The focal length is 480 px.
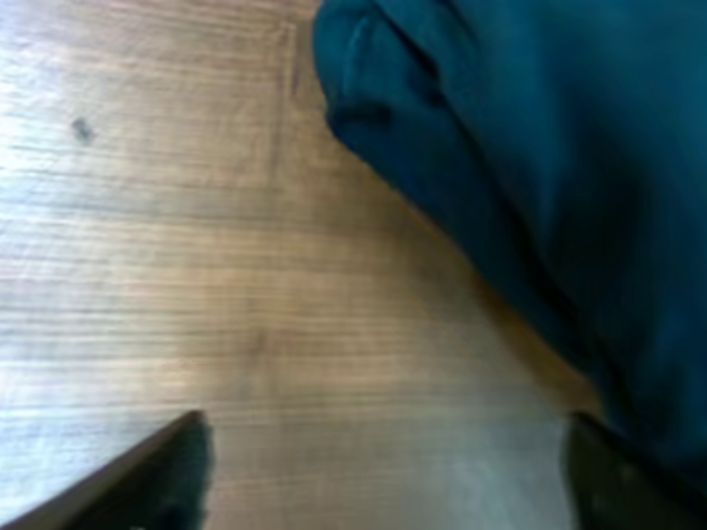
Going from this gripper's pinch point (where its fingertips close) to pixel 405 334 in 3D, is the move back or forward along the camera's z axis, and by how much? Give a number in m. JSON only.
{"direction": "forward", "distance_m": 0.043}

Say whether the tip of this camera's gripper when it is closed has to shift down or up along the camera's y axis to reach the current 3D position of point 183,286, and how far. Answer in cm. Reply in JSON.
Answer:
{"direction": "up", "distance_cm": 2.9}

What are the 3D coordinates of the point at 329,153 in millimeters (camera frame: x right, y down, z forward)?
(-6, -28, 124)

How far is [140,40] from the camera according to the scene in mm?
110

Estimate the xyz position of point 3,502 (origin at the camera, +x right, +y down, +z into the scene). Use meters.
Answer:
(-0.085, 0.058, 0.122)

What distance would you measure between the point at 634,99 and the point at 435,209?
56mm

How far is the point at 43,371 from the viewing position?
118 millimetres

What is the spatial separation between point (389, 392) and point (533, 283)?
52mm

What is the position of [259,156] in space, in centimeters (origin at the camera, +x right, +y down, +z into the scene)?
(-2.3, -2.7, 12.0)

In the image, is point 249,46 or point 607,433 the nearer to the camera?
point 607,433

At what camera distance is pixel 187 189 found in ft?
0.387

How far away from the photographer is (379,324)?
0.443 ft

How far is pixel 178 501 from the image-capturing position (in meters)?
0.086

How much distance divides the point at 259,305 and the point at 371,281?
30mm

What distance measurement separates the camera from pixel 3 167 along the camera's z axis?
0.109 meters

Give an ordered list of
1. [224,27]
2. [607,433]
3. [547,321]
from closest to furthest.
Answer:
1. [607,433]
2. [224,27]
3. [547,321]

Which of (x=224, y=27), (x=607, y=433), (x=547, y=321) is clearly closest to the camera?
(x=607, y=433)

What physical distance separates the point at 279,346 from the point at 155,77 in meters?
0.072

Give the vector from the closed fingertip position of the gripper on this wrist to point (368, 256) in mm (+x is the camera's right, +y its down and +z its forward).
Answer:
(-2, -36, 36)

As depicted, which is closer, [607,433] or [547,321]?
[607,433]

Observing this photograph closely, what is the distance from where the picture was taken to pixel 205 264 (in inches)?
4.80

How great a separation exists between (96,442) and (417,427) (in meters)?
0.086

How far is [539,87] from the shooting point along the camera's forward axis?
0.112 meters

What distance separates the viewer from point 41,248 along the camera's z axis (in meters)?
0.114

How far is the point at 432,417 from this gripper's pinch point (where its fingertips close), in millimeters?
54

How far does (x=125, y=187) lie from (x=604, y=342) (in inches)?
5.01
